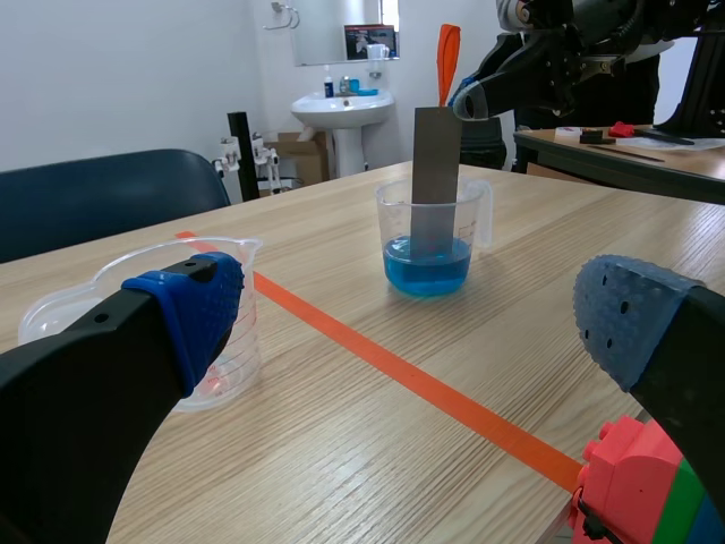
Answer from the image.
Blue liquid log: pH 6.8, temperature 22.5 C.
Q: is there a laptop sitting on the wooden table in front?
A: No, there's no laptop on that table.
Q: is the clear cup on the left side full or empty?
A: It looks empty.
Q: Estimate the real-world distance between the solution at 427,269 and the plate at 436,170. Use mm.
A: 83
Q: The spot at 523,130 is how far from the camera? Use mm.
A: 1086
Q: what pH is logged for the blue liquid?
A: pH 6.8
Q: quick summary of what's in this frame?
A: A robot arm holds a gray plate in a clear measuring cup of blue liquid on a wooden table, with another clear cup, an orange tape line and a sink in the background.
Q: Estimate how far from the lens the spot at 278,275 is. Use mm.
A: 445
